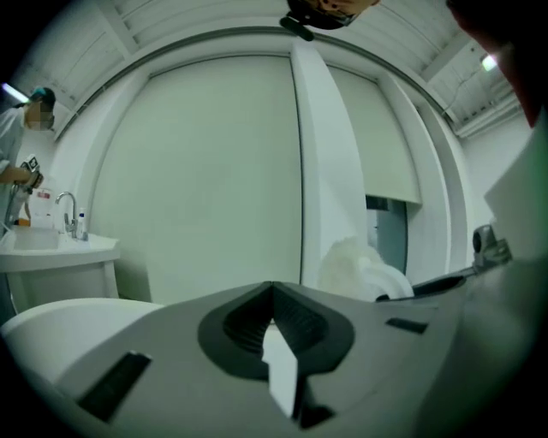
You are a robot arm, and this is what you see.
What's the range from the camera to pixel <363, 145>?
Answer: 0.765 m.
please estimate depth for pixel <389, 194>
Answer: 0.649 m.
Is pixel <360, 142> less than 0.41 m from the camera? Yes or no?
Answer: No.
